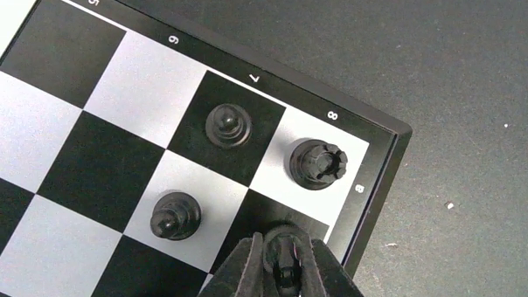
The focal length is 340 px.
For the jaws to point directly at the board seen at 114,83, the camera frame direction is up.
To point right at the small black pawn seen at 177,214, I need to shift 3.1 centimetres to the left and 0.7 centimetres up.
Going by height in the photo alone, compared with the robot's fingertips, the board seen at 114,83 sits higher.
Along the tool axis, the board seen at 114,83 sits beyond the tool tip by 4.2 centimetres.
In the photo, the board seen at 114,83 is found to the left of the gripper.
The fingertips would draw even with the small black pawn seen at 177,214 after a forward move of 0.9 centimetres.
